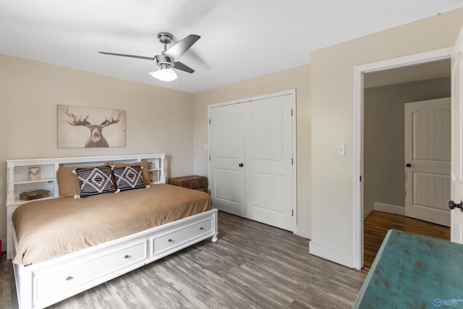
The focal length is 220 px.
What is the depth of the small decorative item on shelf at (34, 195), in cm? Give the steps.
Edge pixels: (19, 197), (50, 192)
Real size ≈ 39.0 cm
Apparent size = √((50 − 19)² + (197 − 192)²) = 31 px
Distance from the camera = focal length × real size / apparent size = 220 × 39.0 / 31 = 276.8 cm
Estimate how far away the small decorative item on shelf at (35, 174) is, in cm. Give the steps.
Edge pixels: (34, 166), (34, 180)
Real size ≈ 17.7 cm
Apparent size = 180 − 166 = 14 px
Distance from the camera = focal length × real size / apparent size = 220 × 17.7 / 14 = 278.1 cm
